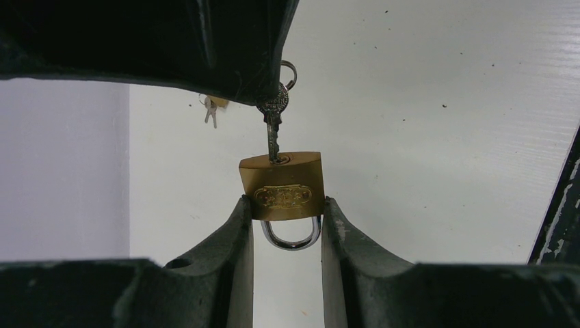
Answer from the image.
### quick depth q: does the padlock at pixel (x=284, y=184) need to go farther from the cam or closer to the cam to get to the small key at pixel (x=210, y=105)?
farther

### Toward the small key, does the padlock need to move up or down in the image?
up

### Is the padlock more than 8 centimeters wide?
no

